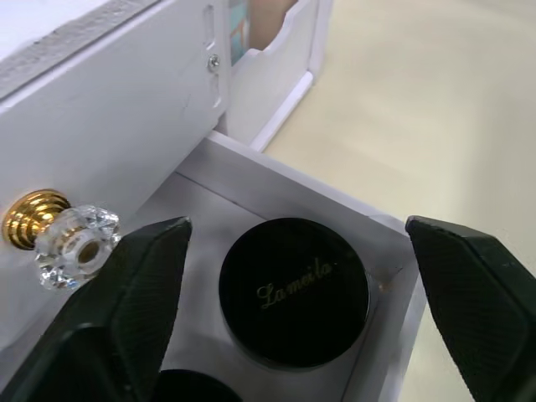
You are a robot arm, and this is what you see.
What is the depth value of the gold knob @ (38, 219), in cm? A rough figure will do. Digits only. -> 7
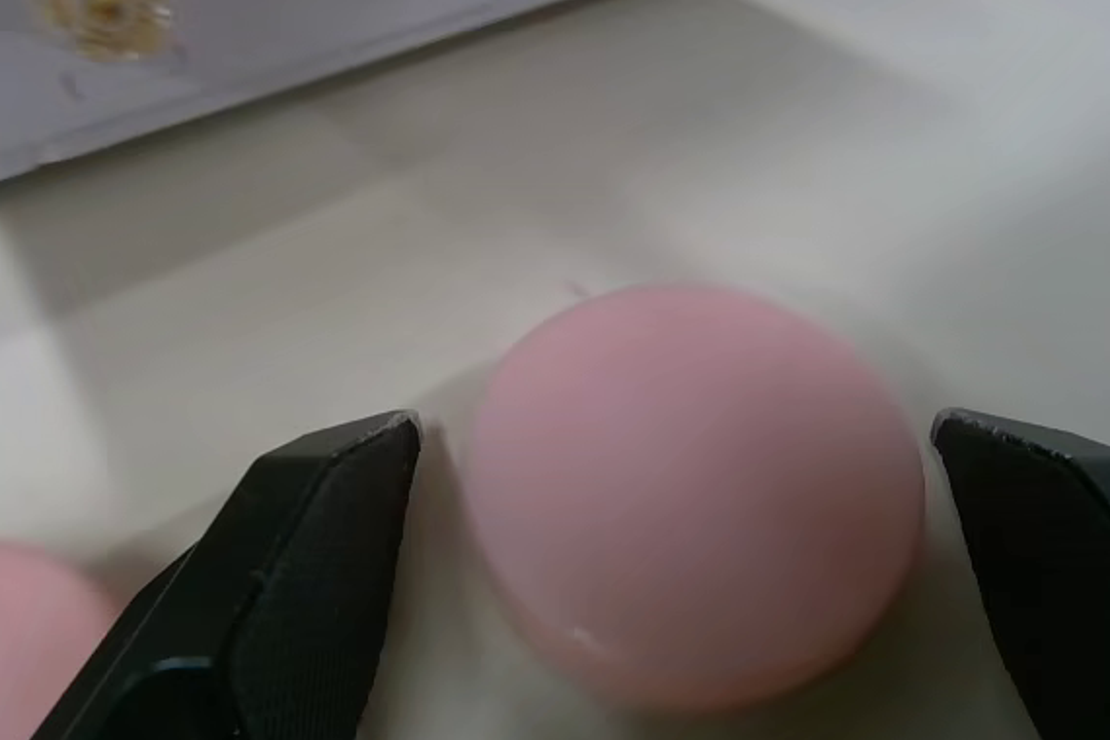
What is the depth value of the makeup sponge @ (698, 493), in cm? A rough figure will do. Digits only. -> 8
